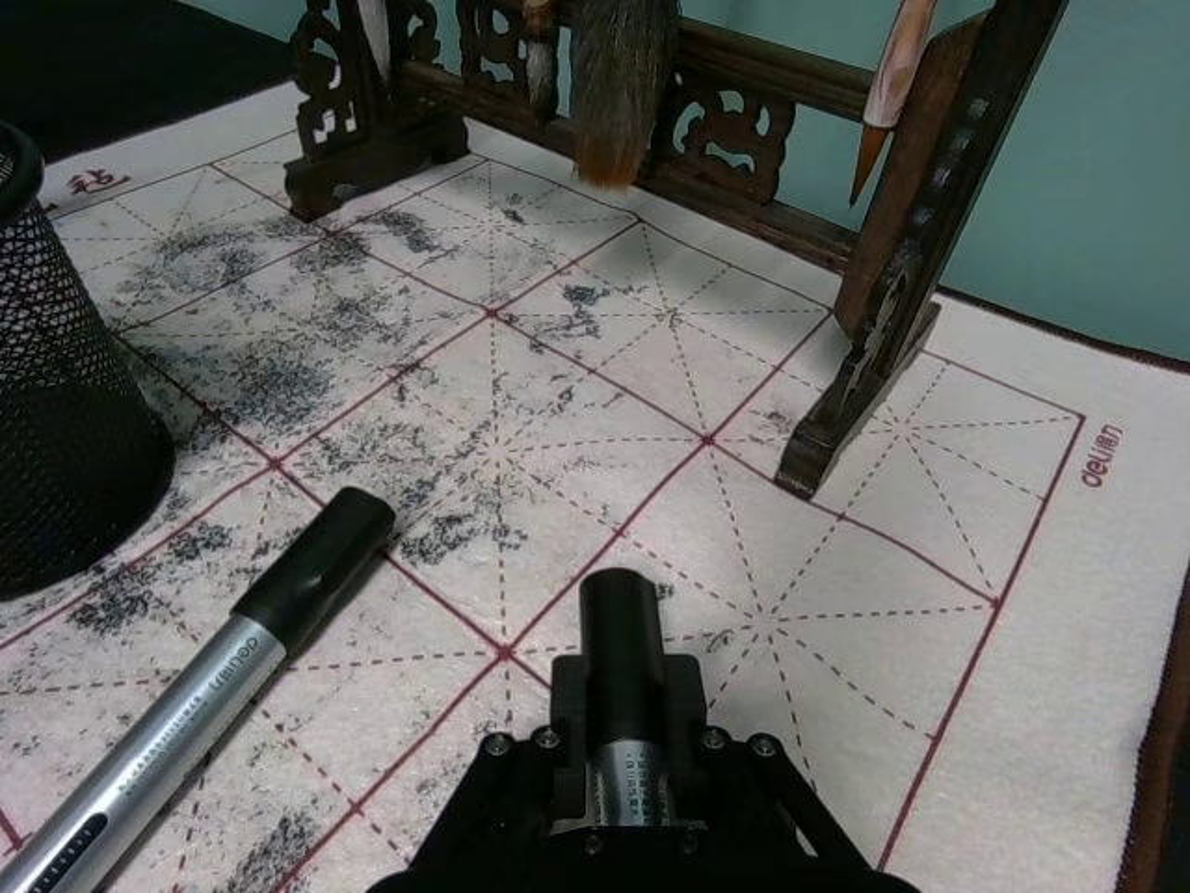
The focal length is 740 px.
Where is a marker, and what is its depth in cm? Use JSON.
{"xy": [101, 819], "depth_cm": 14.7}
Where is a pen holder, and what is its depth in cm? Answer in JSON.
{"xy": [84, 445], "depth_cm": 19.2}
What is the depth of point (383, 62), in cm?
29.8
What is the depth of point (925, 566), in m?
0.214
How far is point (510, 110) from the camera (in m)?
0.281
